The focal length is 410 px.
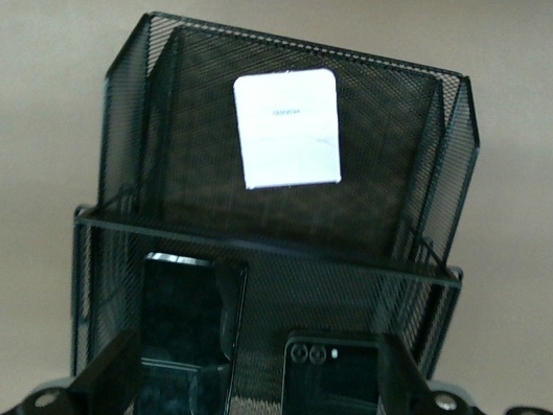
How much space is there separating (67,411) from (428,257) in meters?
0.263

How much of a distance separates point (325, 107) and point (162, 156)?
0.174 m

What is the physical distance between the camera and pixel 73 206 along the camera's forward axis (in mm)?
411

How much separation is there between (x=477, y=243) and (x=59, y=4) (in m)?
0.456

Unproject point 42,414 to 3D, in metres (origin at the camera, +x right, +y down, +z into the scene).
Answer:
(-0.059, 0.052, 0.104)

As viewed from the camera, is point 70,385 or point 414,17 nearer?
point 70,385

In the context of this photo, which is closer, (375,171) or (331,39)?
(331,39)

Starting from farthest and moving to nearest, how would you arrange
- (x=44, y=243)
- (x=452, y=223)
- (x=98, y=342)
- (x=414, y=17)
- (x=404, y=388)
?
(x=44, y=243) > (x=414, y=17) > (x=98, y=342) > (x=452, y=223) > (x=404, y=388)

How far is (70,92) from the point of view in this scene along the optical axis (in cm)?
38.0

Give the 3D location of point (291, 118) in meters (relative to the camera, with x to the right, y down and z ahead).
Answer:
(0.011, -0.065, 0.293)

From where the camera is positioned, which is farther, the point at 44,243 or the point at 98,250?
the point at 44,243

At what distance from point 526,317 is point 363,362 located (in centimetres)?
24.9

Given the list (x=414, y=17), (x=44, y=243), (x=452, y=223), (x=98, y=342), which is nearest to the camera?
(x=452, y=223)

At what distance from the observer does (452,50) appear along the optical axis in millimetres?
355

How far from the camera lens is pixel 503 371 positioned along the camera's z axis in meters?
0.445

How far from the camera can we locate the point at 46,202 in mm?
411

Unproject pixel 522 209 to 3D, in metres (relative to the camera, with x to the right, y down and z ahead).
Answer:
(0.245, 0.002, 0.393)

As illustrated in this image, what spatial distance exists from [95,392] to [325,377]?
0.205 m

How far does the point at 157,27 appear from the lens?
30.4cm

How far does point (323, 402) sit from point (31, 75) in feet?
1.250

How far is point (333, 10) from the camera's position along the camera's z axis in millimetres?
350

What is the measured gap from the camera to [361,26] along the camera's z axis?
35.3 cm

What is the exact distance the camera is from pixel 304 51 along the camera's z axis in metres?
0.359
